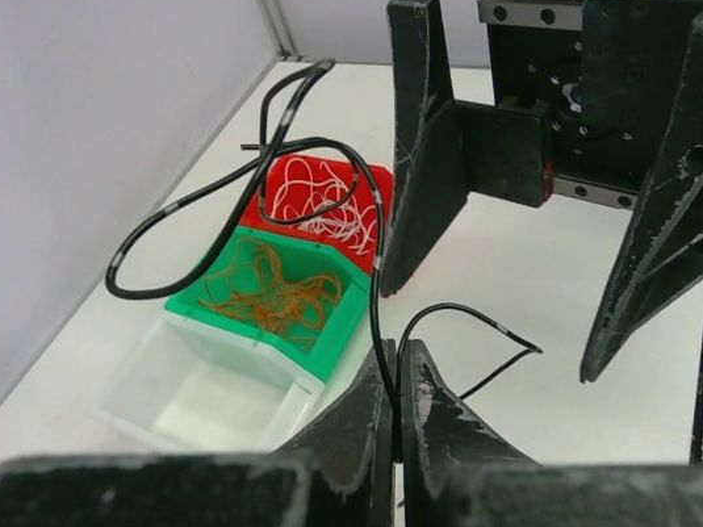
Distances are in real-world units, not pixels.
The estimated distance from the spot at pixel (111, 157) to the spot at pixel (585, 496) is 83.7 centimeters.
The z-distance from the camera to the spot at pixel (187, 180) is 85.7 centimeters.
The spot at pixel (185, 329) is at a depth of 57.4 centimeters.
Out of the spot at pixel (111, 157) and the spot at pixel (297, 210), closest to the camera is the spot at pixel (297, 210).
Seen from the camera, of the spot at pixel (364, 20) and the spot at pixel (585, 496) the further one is the spot at pixel (364, 20).
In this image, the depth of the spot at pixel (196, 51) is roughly 89.2 centimeters.
